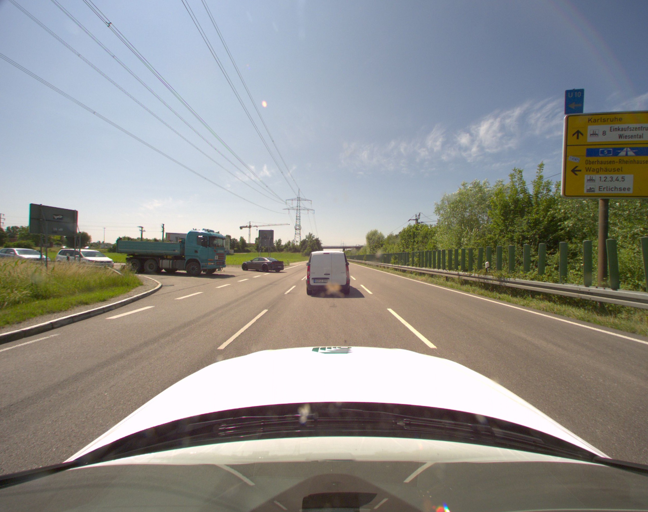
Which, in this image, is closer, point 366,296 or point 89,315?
point 89,315

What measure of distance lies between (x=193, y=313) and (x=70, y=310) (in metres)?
3.22

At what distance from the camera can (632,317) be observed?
5423 mm

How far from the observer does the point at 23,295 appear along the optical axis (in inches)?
269

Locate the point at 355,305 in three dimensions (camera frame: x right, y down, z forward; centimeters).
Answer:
(81, 154, 741)

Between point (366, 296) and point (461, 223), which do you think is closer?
point (366, 296)

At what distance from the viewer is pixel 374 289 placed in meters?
11.1

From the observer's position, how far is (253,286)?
12386 millimetres

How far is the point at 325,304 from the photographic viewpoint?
7.72m

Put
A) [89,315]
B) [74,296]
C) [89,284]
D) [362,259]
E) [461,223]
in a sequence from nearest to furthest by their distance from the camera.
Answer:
[89,315], [74,296], [89,284], [461,223], [362,259]

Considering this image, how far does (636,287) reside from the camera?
5659 mm

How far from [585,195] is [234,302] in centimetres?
1143

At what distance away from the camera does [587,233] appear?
29.8 feet

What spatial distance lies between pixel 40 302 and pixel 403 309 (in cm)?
1025

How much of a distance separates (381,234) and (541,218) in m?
41.6

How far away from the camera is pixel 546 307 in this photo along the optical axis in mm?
6809

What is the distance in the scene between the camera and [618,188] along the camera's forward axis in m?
7.18

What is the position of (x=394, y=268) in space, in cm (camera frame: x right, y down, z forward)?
(661, 140, 2443)

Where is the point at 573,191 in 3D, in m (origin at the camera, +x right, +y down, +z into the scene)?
(7.40, -1.87, 7.34)

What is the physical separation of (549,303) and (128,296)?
14.0 meters

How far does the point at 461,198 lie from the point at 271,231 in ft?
88.9

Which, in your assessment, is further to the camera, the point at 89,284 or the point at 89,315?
the point at 89,284

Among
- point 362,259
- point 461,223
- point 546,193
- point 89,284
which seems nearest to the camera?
point 89,284
